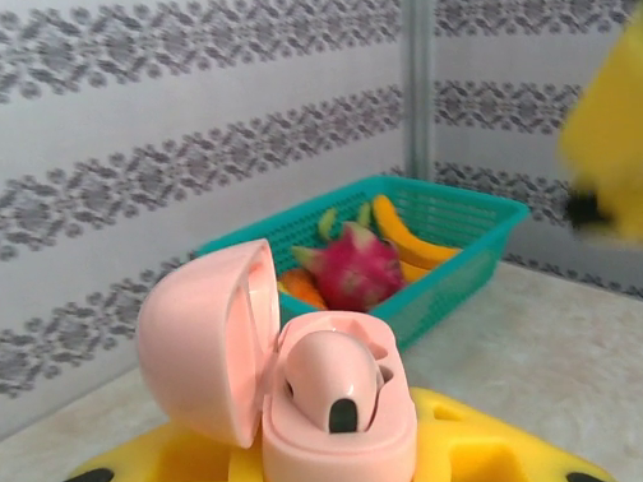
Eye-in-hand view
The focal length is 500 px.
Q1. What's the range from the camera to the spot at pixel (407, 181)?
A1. The camera is 75.2 cm from the spot at pixel (407, 181).

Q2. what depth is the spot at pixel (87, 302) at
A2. That's 52.0 cm.

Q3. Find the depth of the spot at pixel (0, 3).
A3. Roughly 41.1 cm.

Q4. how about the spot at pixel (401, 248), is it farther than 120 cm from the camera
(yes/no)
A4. no

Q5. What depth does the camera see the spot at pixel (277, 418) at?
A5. Around 6.4 cm.

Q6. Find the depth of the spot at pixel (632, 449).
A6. I'd estimate 40.7 cm.

